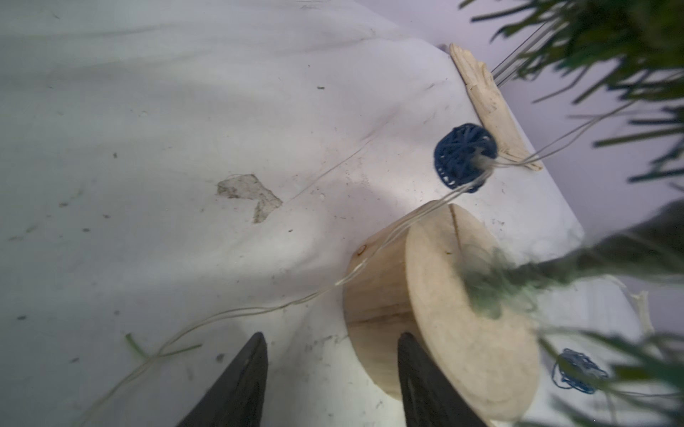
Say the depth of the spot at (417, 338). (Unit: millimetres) 89 millimetres
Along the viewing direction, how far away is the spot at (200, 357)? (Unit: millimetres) 93 millimetres
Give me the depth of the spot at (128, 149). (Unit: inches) 4.3 inches
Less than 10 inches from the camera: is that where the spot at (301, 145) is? yes
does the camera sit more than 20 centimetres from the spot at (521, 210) yes
